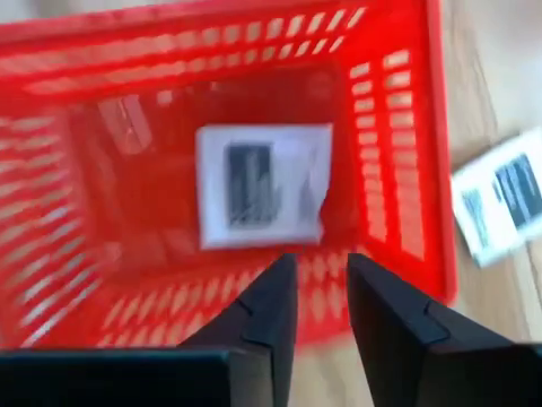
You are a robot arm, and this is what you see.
Q: Need depth of the point at <146, 335> from the camera. Measure in mm. Answer in JSON.
A: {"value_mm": 155}
Q: Tell me the distance between the point at <169, 375> and the point at <146, 335>. Measure in mm. Answer in JSON.
A: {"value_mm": 132}
Q: Estimate, in the real 3D scene, the distance from the point at <306, 199> to the point at <24, 379>. Measure in mm. Answer in JSON.
A: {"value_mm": 144}
Q: which is deeper the point at <246, 121> or the point at <24, 379>
Answer in JSON.
A: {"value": "point at <246, 121>"}
Q: What's the z-distance of the point at <211, 165> from the camera in mm? Answer in JSON.
A: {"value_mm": 166}
Q: I want the one farther from the camera, the point at <169, 375> or the point at <306, 199>. Answer in JSON.
A: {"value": "point at <306, 199>"}
Q: Report the depth value at the point at <115, 245>. Measure in mm. Answer in JSON.
A: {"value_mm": 174}
